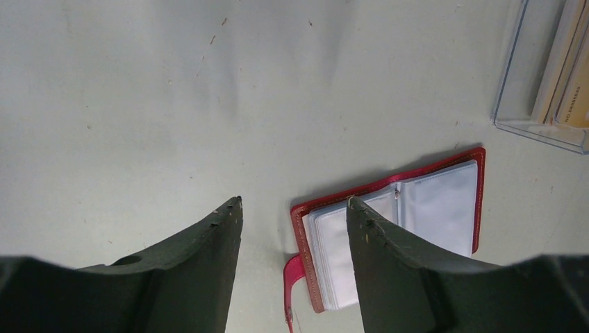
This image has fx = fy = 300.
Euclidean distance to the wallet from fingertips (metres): 0.127
